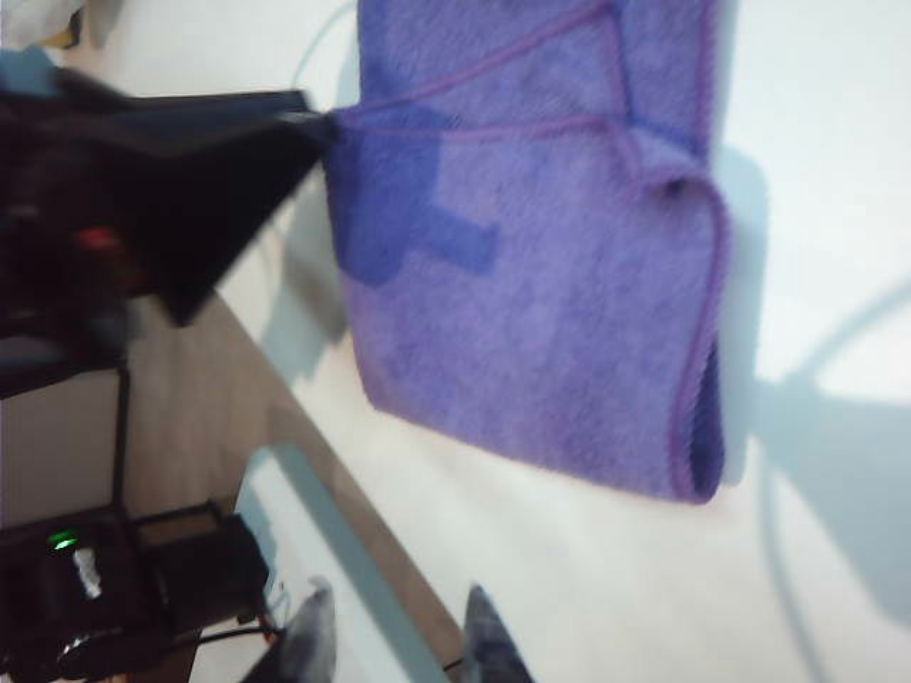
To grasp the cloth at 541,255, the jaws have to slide right.
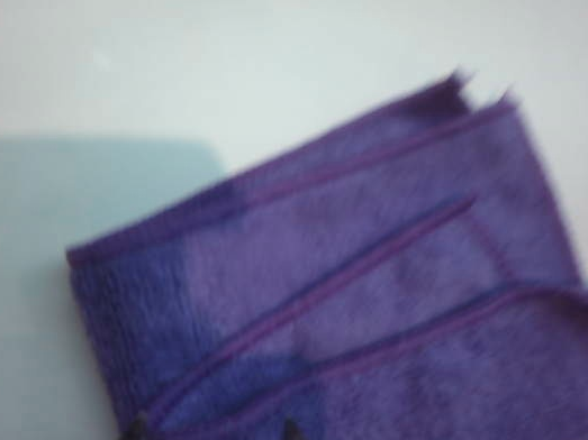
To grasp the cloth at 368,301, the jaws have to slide right.
